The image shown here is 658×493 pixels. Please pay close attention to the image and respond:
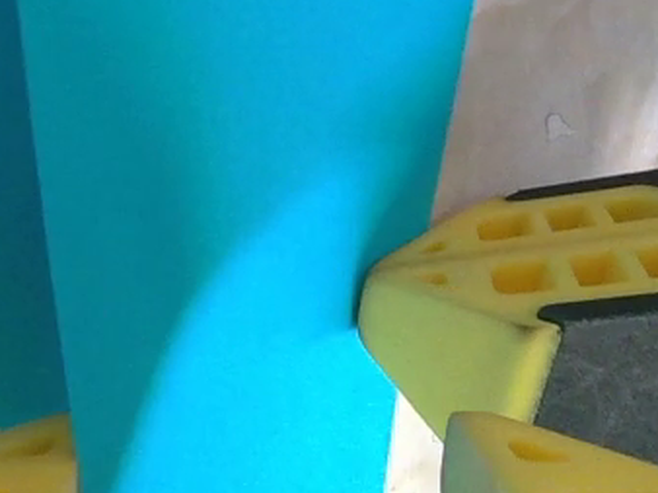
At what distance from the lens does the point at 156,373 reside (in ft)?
0.360

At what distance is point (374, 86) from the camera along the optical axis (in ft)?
0.425

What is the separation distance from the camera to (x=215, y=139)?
0.347 feet

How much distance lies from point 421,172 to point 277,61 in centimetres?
4.7

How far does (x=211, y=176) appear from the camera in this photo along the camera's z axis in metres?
0.107

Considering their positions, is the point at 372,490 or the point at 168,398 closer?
the point at 168,398

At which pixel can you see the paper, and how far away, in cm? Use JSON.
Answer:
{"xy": [252, 84], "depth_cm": 10.8}

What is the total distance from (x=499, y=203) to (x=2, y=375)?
0.338 feet

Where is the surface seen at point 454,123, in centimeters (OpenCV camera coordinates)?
(2.5, -2.5, 15.4)

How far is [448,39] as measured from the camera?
141mm

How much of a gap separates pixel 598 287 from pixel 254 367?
57 mm

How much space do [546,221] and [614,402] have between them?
39 mm

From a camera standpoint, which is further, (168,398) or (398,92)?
(398,92)

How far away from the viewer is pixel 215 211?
0.110m

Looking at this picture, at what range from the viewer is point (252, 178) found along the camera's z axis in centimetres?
11.4

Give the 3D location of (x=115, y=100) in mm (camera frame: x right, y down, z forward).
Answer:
(-26, -18, 91)

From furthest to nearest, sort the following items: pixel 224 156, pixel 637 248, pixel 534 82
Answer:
1. pixel 534 82
2. pixel 637 248
3. pixel 224 156

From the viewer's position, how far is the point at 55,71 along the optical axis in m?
0.083
